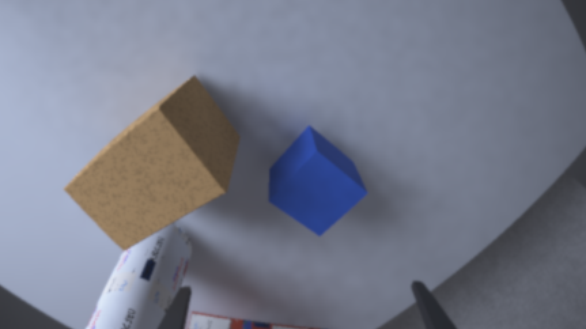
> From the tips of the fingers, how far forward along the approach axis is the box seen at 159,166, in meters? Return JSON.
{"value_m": 0.043}
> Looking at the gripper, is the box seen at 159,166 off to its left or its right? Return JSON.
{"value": "left"}
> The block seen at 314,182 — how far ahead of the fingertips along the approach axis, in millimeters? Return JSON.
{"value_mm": 72}
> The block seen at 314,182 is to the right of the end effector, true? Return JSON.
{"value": true}
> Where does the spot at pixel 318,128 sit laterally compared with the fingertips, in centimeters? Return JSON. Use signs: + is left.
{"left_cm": -1.9}
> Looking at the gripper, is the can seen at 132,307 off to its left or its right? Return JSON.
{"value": "left"}
